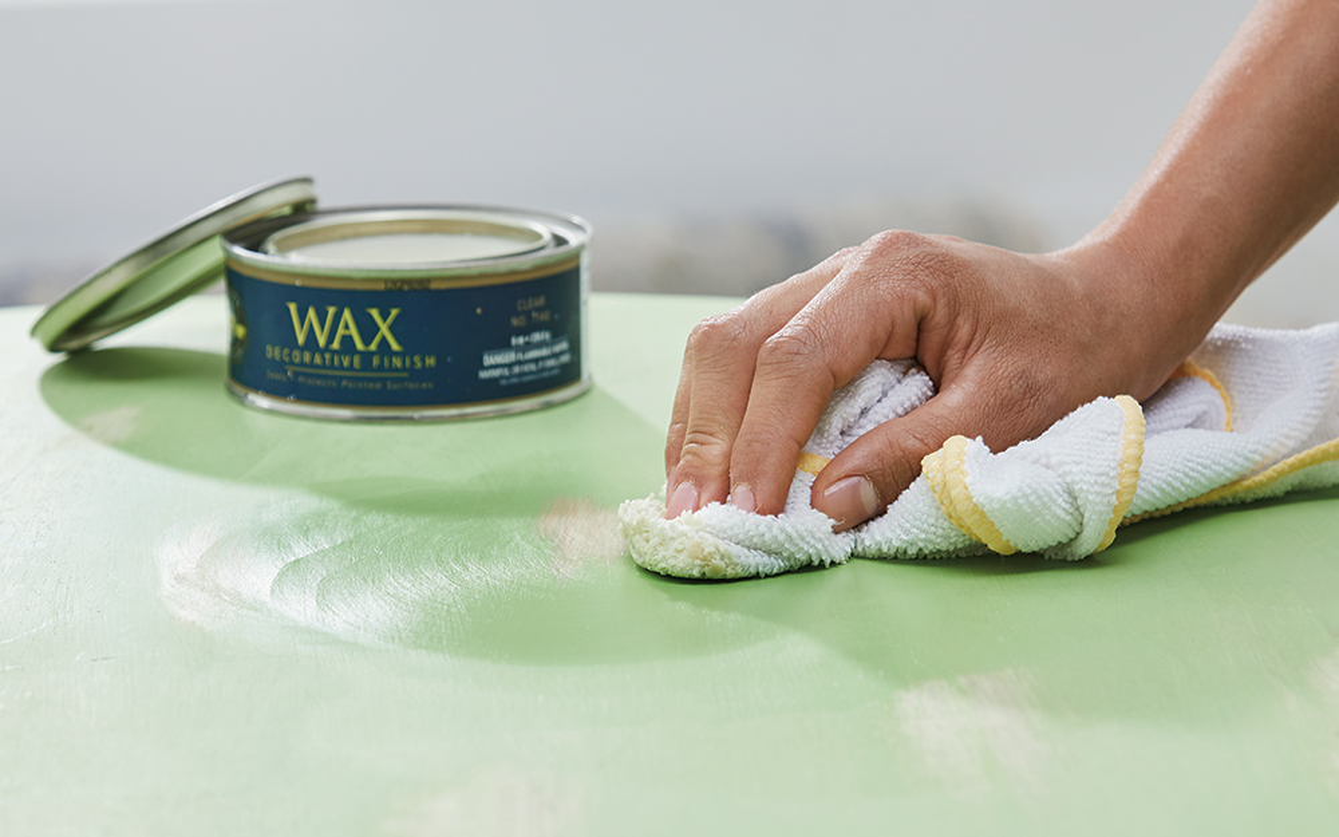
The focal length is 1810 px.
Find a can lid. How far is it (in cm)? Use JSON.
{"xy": [164, 268], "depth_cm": 53.6}
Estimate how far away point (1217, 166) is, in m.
0.425
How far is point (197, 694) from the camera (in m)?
0.344
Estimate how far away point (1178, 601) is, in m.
0.373
